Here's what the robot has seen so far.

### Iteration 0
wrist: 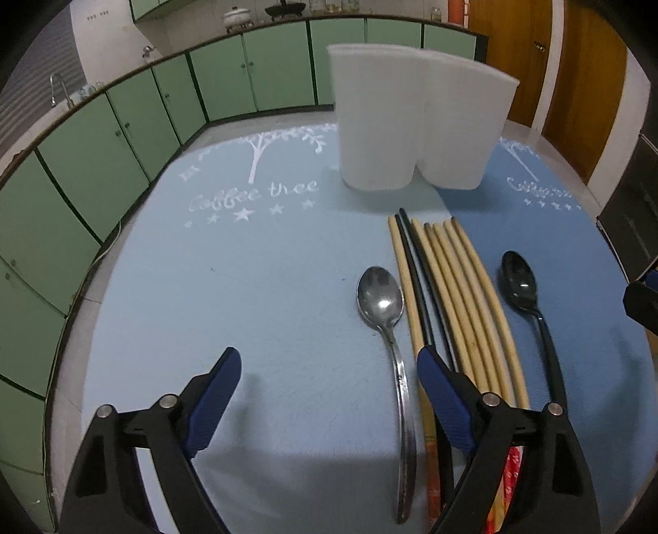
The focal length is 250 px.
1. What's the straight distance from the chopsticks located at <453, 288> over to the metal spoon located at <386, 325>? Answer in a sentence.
The metal spoon located at <386, 325> lies at a distance from the chopsticks located at <453, 288> of about 52 mm.
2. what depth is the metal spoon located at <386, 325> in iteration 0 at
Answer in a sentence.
The z-distance from the camera to the metal spoon located at <386, 325> in iteration 0 is 140 mm.
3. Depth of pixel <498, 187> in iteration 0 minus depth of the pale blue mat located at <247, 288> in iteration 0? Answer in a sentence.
The depth of pixel <498, 187> in iteration 0 exceeds that of the pale blue mat located at <247, 288> in iteration 0 by 46 mm.

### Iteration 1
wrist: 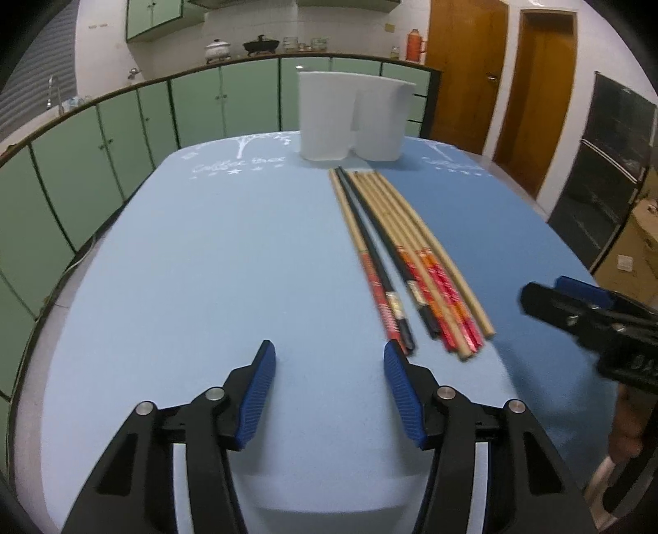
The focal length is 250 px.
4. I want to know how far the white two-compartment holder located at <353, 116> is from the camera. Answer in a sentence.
The camera is separated from the white two-compartment holder located at <353, 116> by 273 mm.

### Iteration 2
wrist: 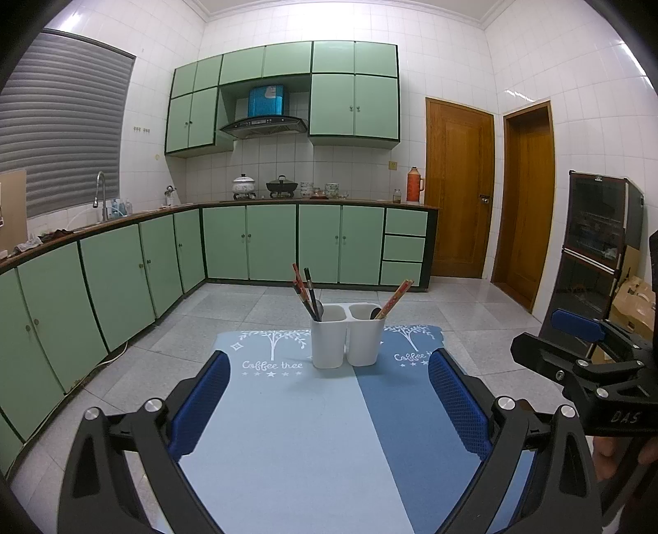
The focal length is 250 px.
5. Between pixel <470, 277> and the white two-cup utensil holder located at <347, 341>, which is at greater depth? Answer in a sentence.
Measured from the camera, the farther of pixel <470, 277> and the white two-cup utensil holder located at <347, 341> is pixel <470, 277>.
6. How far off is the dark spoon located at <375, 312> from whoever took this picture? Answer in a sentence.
The dark spoon located at <375, 312> has a depth from the camera of 531 mm.
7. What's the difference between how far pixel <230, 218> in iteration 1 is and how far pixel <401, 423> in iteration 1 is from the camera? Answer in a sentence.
Taking pixel <401, 423> in iteration 1 as the reference, pixel <230, 218> in iteration 1 is farther away by 107 mm.
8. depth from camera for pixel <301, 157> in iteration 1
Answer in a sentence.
The camera sees pixel <301, 157> in iteration 1 at a depth of 313 mm.
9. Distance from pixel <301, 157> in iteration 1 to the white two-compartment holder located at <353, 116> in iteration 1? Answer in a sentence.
Going straight from the white two-compartment holder located at <353, 116> in iteration 1 to pixel <301, 157> in iteration 1 covers 90 mm.
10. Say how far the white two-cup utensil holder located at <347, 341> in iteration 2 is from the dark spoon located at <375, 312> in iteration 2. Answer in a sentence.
Between the white two-cup utensil holder located at <347, 341> in iteration 2 and the dark spoon located at <375, 312> in iteration 2, the distance is 84 mm.
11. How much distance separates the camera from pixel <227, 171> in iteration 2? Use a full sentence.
The distance from the camera to pixel <227, 171> in iteration 2 comes out to 2461 mm.
